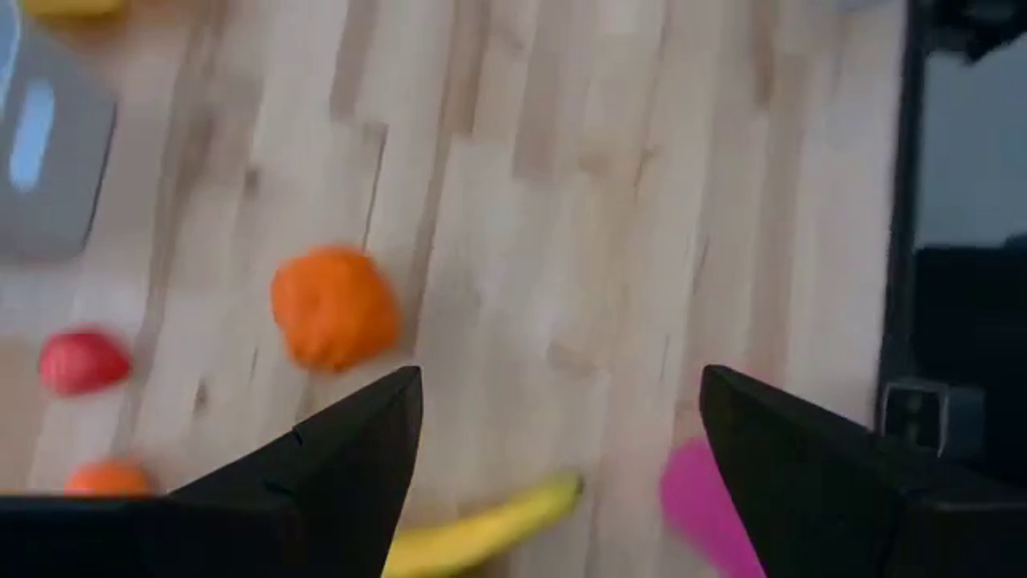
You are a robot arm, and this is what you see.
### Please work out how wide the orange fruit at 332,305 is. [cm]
I'd estimate 6.4 cm.

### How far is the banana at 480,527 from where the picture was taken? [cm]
The banana at 480,527 sits about 30.1 cm away.

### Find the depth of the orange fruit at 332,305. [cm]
It's 27.7 cm away.

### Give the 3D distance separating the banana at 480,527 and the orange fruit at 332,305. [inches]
Looks like 6.0 in.

